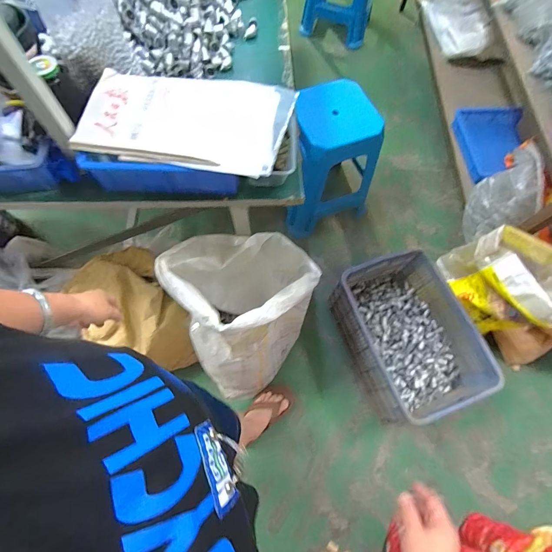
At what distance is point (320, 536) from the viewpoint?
3.334ft

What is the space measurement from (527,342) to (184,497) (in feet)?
4.585

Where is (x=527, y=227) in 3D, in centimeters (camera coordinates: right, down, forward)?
(78.3, -15.3, 96.2)

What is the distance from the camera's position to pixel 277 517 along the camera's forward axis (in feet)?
3.370

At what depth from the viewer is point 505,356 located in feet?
3.886

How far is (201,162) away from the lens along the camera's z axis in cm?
55.4

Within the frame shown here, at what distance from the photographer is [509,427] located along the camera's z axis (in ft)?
3.737

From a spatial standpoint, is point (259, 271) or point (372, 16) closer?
point (259, 271)

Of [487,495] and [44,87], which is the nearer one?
[44,87]

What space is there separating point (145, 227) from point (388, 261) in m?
0.828

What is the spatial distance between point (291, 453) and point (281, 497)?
5.31 inches

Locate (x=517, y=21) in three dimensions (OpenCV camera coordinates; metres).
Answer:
(0.807, -0.849, 1.029)

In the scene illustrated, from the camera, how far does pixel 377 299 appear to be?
1209mm

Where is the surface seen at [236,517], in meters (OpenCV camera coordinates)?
(-0.025, 0.154, 0.197)

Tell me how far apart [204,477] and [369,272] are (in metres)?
1.040

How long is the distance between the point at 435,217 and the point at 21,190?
5.050 feet

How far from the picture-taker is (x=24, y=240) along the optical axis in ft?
3.707

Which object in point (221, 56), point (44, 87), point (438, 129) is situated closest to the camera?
point (44, 87)

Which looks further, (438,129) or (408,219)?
(438,129)

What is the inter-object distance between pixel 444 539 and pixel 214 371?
0.712 meters

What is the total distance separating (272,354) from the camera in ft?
3.495

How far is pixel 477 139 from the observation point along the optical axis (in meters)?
1.433

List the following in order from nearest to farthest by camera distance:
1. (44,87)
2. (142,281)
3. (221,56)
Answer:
(44,87) → (221,56) → (142,281)
